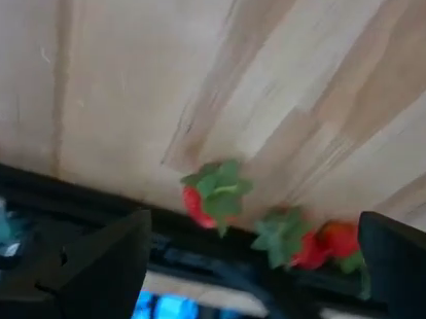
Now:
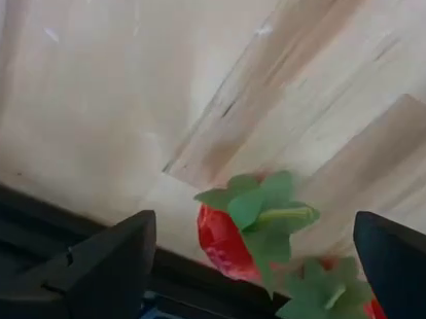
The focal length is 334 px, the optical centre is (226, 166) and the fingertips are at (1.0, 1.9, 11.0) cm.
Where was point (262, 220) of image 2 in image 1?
[215, 193]
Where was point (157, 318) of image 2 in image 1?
[174, 253]
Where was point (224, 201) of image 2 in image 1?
[195, 182]
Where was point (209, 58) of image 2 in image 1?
[171, 102]
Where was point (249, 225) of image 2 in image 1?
[207, 197]
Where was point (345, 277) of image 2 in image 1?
[293, 218]
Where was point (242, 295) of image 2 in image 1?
[225, 234]
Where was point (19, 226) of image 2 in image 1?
[80, 206]
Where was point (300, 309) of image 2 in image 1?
[266, 241]
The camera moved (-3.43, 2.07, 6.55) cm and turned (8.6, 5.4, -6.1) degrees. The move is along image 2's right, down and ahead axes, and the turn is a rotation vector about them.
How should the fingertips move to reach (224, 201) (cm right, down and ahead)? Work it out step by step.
In image 1: (195, 182)
Lens distortion: small
Corrected for the turn = (195, 182) rotated by (-8.6, -5.4, 6.1) degrees = (158, 228)
Parallax in x = 158 - 224 = -66 px
Pixels from centre = 158 - 226 = -68 px
Depth = (focal length * move right - pixels from centre * move ahead) / parallax = (334 * (-3.43) - (-68) * 6.55) / (-66) = (-1145.62 - (-445.4)) / (-66) = -700.22 / (-66) = 10.6 cm
Right of the camera = (x - centre x) * depth / focal length = (224 - 226) * 10.6 / 334 = -0.1 cm
Down from the camera = (y - centre y) * depth / focal length = (201 - 166) * 10.6 / 334 = 1.1 cm
Offset = (right, down, depth) - fingertips = (-0.1, 1.1, 10.6) - (1.0, 1.9, 11.0) = (-1.1, -0.8, -0.4) cm
Between the fingers? yes
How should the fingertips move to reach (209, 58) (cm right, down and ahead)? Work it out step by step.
In image 1: (171, 102)
Lens distortion: small
Corrected for the turn = (171, 102) rotated by (-8.6, -5.4, 6.1) degrees = (144, 145)
Parallax in y = 145 - 58 = 87 px
Pixels from centre = 145 - 166 = -21 px
Depth = (focal length * move down - pixels from centre * move ahead) / parallax = (334 * 2.07 - (-21) * 6.55) / 87 = (691.38 - (-137.55)) / 87 = 828.93 / 87 = 9.5 cm
Right of the camera = (x - centre x) * depth / focal length = (209 - 226) * 9.5 / 334 = -0.5 cm
Down from the camera = (y - centre y) * depth / focal length = (58 - 166) * 9.5 / 334 = -3.1 cm
Offset = (right, down, depth) - fingertips = (-0.5, -3.1, 9.5) - (1.0, 1.9, 11.0) = (-1.5, -5.0, -1.5) cm
Between the fingers? no
